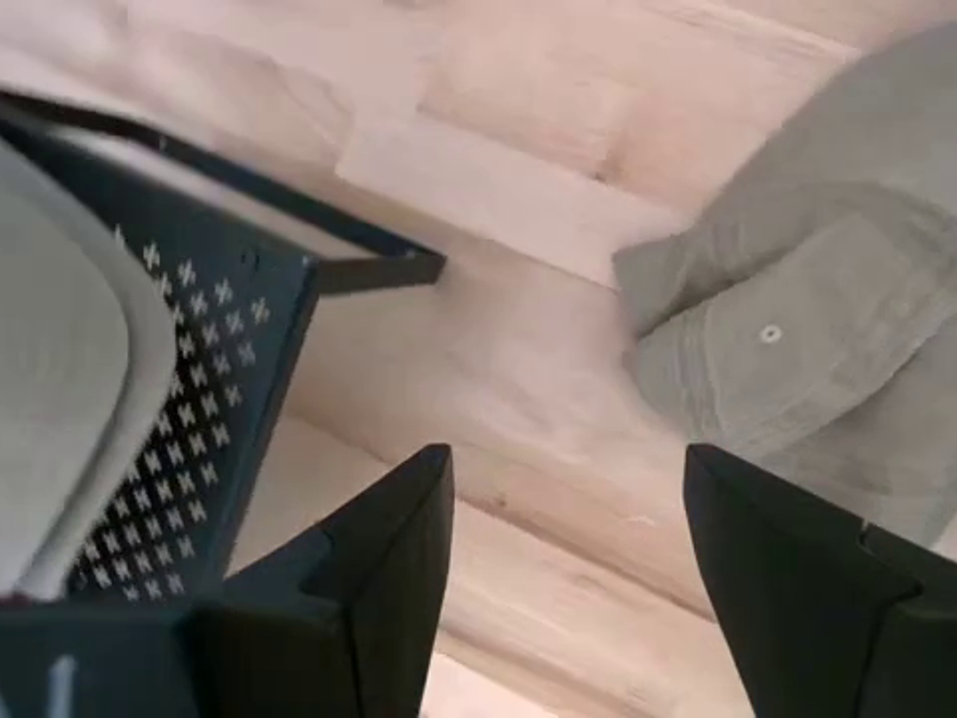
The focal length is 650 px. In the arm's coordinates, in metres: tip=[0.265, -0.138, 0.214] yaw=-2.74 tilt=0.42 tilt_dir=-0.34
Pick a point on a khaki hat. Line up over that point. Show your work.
Khaki hat: at (876, 286)
Going straight down, the gripper lands at: (674, 381)
Gap right in the picture ≈ 0.076 m
Gap up in the picture ≈ 0.041 m
Picture right, in the arm's axes = (cos(yaw), sin(yaw)) = (cos(-2.74), sin(-2.74)) = (-0.920, -0.391)
Picture up, in the arm's axes = (-sin(yaw), cos(yaw)) = (0.391, -0.920)
Move = gap right × picture right + gap up × picture up = 0.076 × (-0.920, -0.391) + 0.041 × (0.391, -0.920) = (-0.054, -0.067) m
Target = tip + move = (0.265, -0.138) + (-0.054, -0.067) = (0.211, -0.205) m
Distance to move = √((-0.054)² + (-0.067)²) = 0.086 m
Already lined up (within 0.02 m)? 0.086 ≥ 0.02, so no
